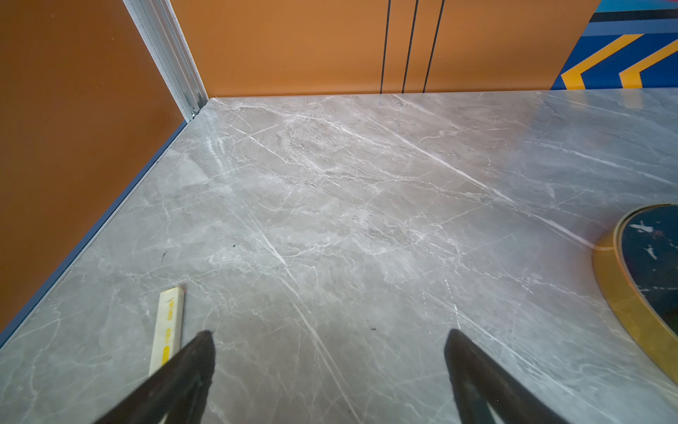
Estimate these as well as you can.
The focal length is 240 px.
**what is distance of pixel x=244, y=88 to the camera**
43.2 cm

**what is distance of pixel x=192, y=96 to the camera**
41.9 cm

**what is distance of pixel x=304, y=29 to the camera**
36.3 cm

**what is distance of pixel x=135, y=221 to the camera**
23.6 cm

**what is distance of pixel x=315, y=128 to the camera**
32.2 cm

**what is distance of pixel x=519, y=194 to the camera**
22.7 cm

